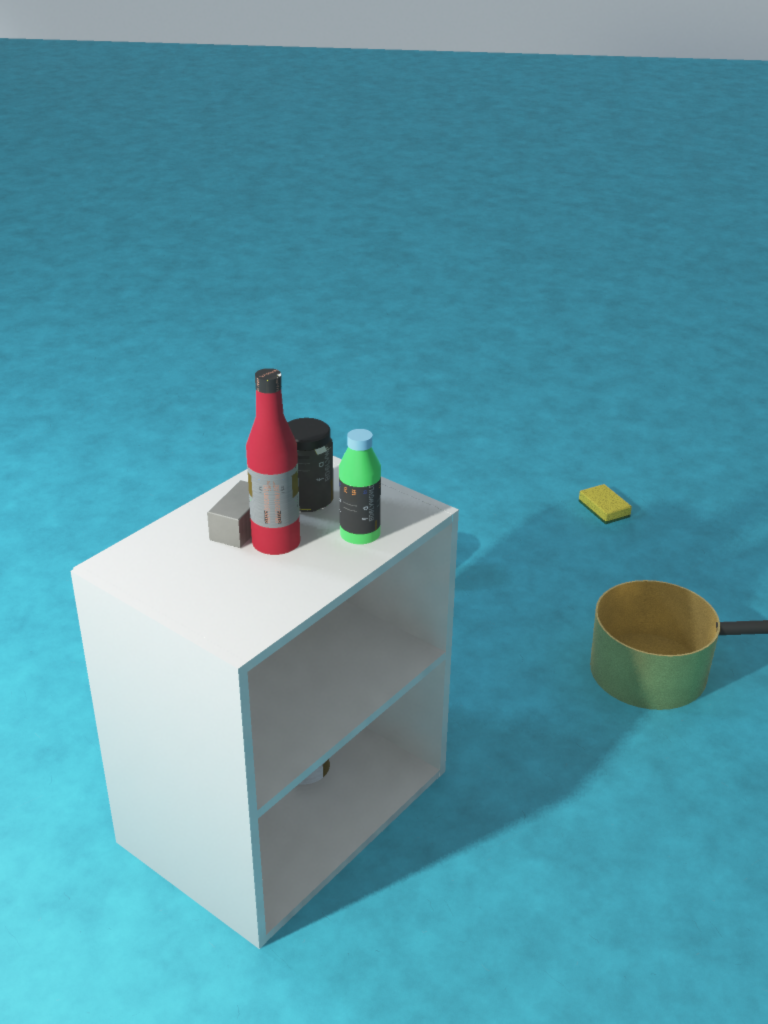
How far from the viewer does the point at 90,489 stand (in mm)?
2460

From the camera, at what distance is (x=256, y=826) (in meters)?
1.418

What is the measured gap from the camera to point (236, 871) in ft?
4.853

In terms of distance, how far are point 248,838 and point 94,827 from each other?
38.1 cm

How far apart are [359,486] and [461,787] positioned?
58.1 centimetres

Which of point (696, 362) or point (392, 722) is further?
point (696, 362)

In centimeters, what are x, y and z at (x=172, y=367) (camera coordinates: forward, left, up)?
(293.7, 52.4, 35.8)

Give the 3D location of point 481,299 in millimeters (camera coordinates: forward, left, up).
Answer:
(3309, -272, 594)

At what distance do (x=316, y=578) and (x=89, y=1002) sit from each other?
0.602m

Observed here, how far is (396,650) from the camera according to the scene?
165.7 centimetres

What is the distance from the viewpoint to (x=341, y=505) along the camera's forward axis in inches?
57.30

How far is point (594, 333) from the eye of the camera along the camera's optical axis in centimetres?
312.7

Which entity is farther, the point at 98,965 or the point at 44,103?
the point at 44,103

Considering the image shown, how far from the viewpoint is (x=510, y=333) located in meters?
3.122

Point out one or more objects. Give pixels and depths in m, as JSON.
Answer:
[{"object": "block", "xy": [231, 517], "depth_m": 1.441}, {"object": "jar", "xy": [313, 463], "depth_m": 1.486}]

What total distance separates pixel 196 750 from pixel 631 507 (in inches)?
48.81

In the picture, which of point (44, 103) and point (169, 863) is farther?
point (44, 103)

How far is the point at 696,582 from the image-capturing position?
220.7cm
